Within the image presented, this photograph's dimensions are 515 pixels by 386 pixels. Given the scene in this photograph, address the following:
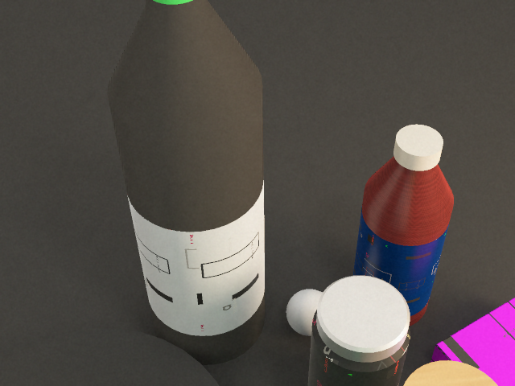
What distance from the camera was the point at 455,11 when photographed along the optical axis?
0.89 meters

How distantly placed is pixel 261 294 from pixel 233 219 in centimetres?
11.3

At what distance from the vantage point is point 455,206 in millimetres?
678

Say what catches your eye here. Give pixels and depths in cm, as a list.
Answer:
- bottle (406,218): 50.2 cm

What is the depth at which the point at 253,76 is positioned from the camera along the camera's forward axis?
423 mm

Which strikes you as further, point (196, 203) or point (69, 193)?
point (69, 193)

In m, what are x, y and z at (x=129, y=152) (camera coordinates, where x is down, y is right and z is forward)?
(-0.023, -0.072, 0.428)

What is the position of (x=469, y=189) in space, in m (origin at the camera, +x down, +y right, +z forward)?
(-0.003, 0.193, 0.692)

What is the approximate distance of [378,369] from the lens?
1.513 ft

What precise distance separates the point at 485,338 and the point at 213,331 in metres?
0.20

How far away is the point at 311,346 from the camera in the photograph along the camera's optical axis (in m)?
0.49

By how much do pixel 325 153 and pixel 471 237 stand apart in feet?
0.52

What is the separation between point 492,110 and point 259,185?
0.38 m

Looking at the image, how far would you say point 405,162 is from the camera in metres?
0.48

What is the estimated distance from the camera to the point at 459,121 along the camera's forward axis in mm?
755

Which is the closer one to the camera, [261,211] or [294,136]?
[261,211]

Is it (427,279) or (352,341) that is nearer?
(352,341)

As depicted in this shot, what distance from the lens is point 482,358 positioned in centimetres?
54.1
